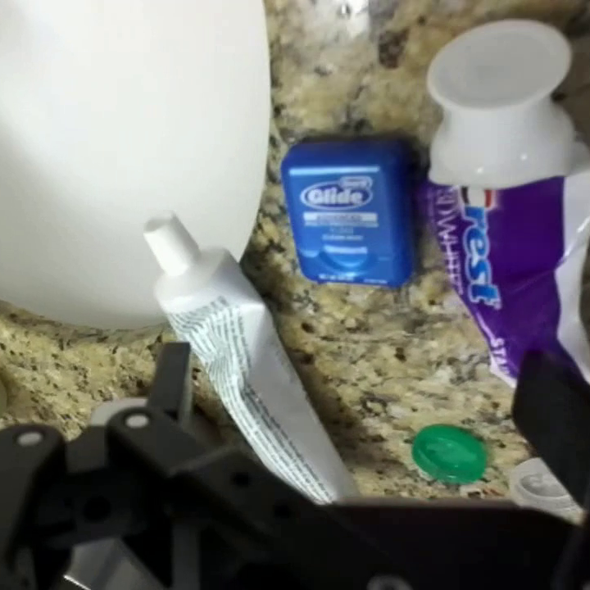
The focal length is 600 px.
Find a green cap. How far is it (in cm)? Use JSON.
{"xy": [450, 457], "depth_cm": 27.4}
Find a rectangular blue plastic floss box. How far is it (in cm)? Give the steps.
Position in the image: (344, 177)
Edges: (346, 140), (349, 282)
Apparent size = √((349 − 346)² + (282 − 140)²) = 142 px
Real size ≈ 4.9 cm
Depth = focal length × real size / apparent size = 600 × 4.9 / 142 = 20.7 cm
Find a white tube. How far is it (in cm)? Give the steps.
Position in the image: (213, 306)
Edges: (212, 384), (278, 340)
Apparent size = √((278 − 212)² + (384 − 340)²) = 79 px
Real size ≈ 3.4 cm
Depth = focal length × real size / apparent size = 600 × 3.4 / 79 = 25.8 cm
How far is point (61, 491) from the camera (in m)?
0.104
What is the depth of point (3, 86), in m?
0.264
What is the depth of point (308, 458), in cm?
28.0
